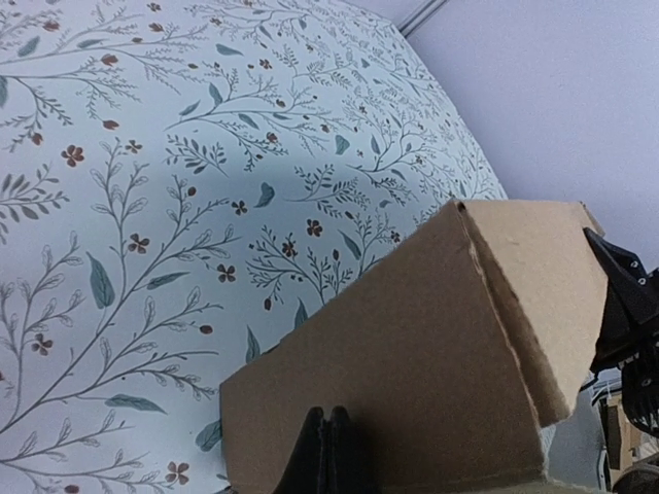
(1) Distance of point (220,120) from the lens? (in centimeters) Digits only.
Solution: 28.2
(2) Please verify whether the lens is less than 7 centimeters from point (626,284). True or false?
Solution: False
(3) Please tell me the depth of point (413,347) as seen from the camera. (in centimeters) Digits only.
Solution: 8.3
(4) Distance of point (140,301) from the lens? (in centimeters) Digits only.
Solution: 18.8
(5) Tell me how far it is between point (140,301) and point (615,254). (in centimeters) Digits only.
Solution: 32.1
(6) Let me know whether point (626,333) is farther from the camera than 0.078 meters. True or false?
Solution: True
